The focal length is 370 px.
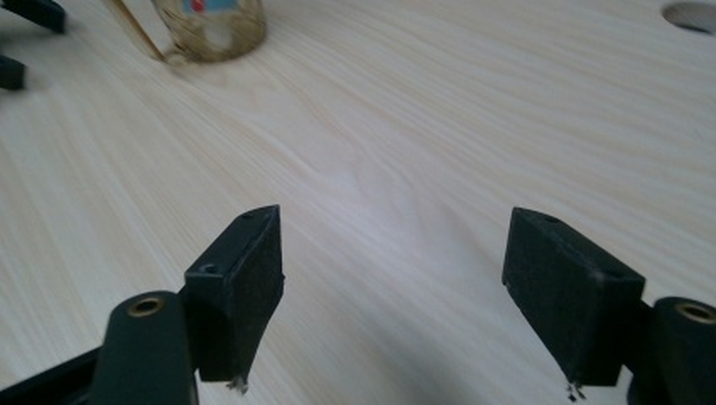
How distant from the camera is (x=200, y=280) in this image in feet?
0.21

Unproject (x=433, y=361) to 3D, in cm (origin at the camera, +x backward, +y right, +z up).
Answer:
(-14.0, 2.9, -6.1)

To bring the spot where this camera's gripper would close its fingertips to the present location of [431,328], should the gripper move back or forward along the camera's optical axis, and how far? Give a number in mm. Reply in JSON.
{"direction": "forward", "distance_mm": 36}

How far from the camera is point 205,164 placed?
0.21 m

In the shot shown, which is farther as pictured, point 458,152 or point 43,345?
point 458,152

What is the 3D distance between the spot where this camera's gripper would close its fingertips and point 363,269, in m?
0.06

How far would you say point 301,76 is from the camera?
25.9 centimetres

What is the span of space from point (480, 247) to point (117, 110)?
251 millimetres

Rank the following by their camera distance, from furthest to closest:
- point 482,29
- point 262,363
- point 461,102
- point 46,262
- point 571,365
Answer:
1. point 482,29
2. point 461,102
3. point 46,262
4. point 262,363
5. point 571,365

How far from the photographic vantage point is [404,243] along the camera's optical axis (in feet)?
0.57

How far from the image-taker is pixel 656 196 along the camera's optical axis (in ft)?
0.58

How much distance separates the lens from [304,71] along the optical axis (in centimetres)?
26.2

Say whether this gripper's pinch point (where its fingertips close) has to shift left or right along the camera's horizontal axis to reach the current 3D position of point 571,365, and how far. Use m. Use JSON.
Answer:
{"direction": "right", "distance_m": 0.034}

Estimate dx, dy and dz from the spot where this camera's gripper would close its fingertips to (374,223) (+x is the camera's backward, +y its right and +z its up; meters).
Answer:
(-0.068, -0.001, -0.004)

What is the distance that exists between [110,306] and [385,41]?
243 mm

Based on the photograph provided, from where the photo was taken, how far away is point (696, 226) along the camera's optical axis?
167mm

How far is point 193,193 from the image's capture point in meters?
0.20

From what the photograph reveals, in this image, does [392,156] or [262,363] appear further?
[392,156]

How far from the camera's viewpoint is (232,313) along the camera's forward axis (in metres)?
0.07

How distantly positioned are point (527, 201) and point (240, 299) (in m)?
0.16

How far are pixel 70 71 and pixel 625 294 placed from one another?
37.2cm

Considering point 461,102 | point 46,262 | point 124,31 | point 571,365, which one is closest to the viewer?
point 571,365

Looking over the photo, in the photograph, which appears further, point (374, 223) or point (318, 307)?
point (374, 223)

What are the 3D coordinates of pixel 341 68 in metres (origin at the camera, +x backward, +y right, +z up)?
(-0.261, -0.011, 0.096)

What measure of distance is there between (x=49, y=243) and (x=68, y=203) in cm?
2.6

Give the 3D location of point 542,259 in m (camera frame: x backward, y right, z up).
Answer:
(-0.084, 0.043, -0.013)

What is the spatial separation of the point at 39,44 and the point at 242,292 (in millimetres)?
386
